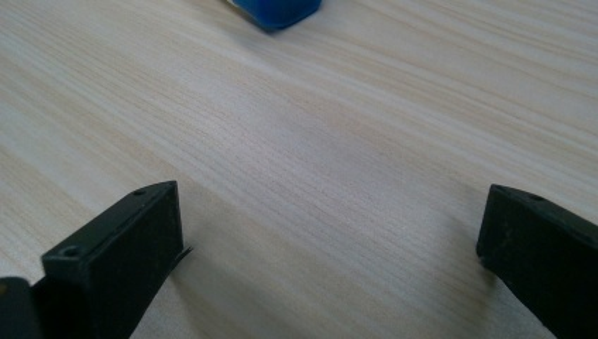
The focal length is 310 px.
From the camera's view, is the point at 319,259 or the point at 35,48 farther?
the point at 35,48

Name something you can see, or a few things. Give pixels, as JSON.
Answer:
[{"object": "blue cap", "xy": [278, 10]}]

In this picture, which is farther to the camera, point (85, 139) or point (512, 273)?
point (85, 139)

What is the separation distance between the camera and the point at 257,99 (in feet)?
0.412

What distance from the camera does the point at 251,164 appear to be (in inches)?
4.42

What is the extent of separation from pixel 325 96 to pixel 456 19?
3.16 inches

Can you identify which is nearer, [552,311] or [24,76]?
[552,311]

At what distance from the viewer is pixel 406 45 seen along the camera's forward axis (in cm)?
13.9

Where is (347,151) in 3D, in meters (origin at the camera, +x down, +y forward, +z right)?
(-0.006, 0.114, 0.018)

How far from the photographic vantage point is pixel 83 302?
5.2 centimetres

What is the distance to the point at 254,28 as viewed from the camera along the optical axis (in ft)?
0.472

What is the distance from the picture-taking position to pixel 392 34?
0.142 m

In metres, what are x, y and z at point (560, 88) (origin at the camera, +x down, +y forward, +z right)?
(-0.034, 0.127, 0.110)

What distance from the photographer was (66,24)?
146 millimetres

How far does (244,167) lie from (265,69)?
0.048m

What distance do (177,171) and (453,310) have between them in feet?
0.331

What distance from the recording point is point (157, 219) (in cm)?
7.2

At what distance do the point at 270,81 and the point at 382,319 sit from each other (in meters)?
0.098
